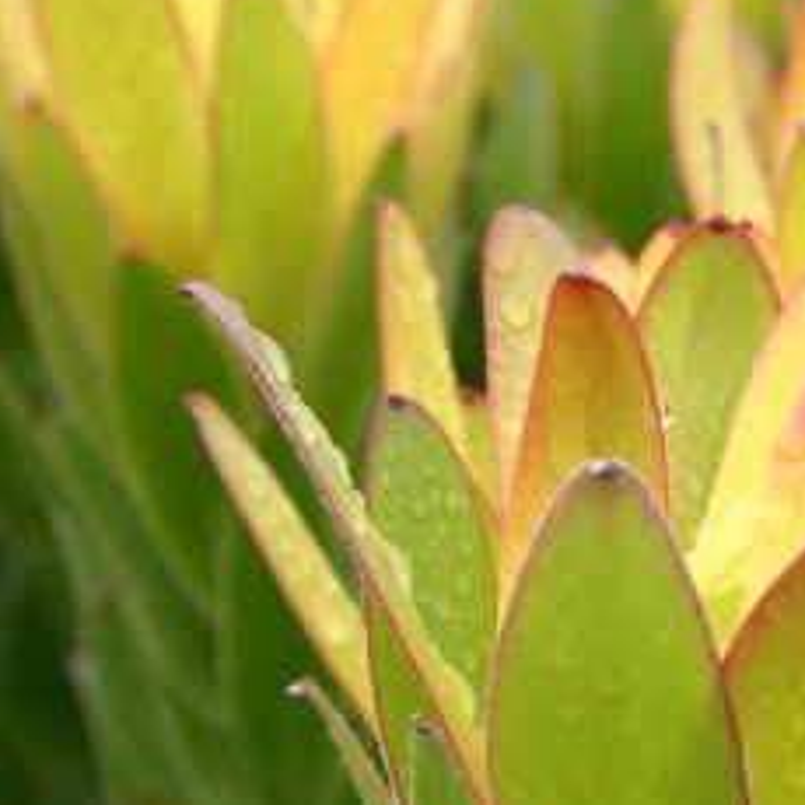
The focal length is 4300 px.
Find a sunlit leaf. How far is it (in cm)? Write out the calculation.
Position in the image: (582, 407)
Edge pixels: (509, 582), (614, 295)
Size in the image = sqrt((614 - 509)**2 + (582 - 295)**2) = 306 px
True size ~ 3.2 cm
Depth = focal length * true size / size in the image = 4300 * 3.2 / 306 = 45.0 cm
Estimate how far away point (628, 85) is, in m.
0.664
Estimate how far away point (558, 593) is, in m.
0.428
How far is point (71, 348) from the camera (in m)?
0.608
